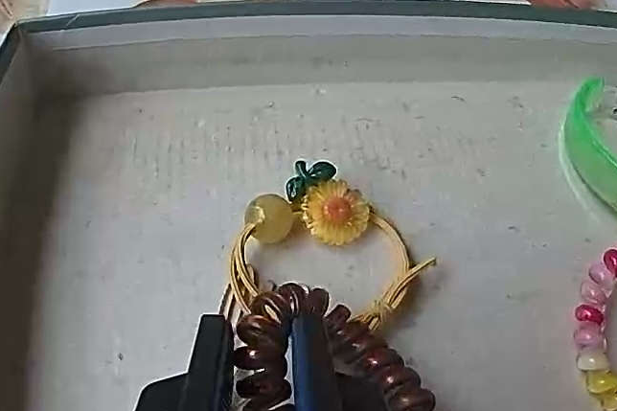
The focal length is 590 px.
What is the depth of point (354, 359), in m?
0.138
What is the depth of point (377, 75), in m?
0.210
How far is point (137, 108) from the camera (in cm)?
20.3
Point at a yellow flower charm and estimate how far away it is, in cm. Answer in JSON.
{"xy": [336, 214], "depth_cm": 16.4}
